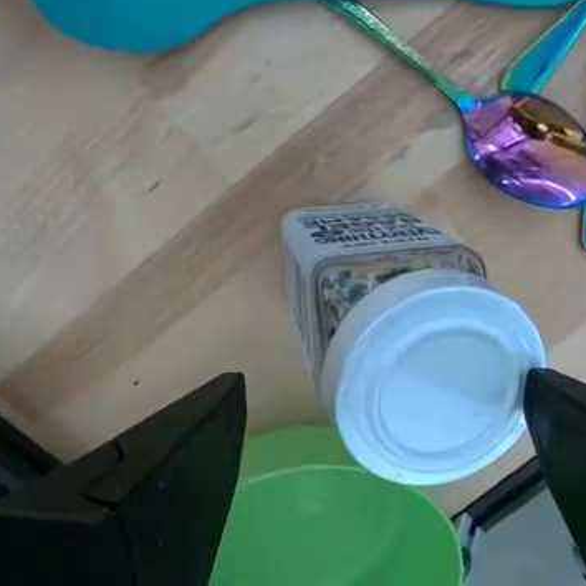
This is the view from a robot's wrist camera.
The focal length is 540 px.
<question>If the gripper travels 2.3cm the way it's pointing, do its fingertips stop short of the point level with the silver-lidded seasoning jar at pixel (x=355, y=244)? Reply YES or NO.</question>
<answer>YES.</answer>
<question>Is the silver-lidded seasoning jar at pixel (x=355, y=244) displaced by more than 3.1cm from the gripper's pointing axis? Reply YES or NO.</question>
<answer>NO.</answer>
